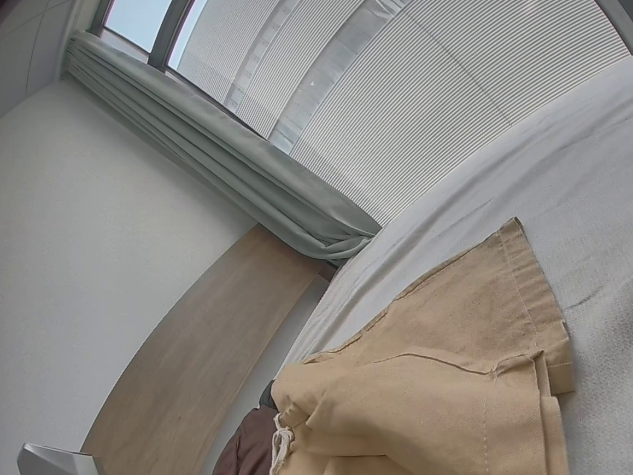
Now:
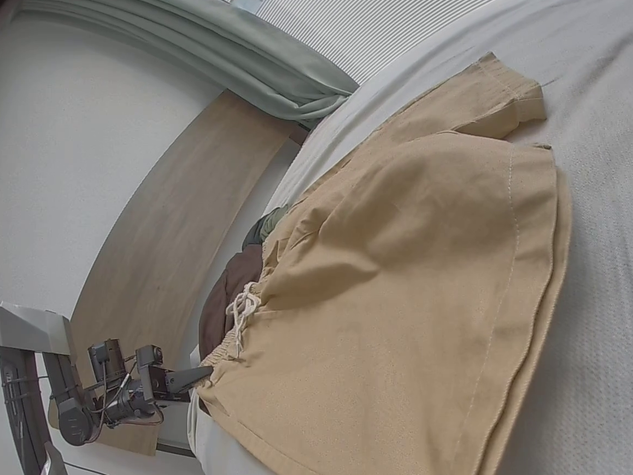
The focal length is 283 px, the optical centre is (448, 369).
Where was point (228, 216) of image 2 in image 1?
[255, 352]
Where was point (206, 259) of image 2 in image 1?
[229, 394]
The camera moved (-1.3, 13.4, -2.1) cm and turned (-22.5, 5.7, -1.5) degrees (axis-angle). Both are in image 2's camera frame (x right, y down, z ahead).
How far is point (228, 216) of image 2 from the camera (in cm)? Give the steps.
Same point in image 1: (255, 352)
Lens distortion: too large to triangulate
Estimated depth ≈ 80.7 cm
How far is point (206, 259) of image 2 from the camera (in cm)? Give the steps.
Same point in image 1: (229, 394)
Lens distortion: too large to triangulate
Estimated depth ≈ 76.2 cm
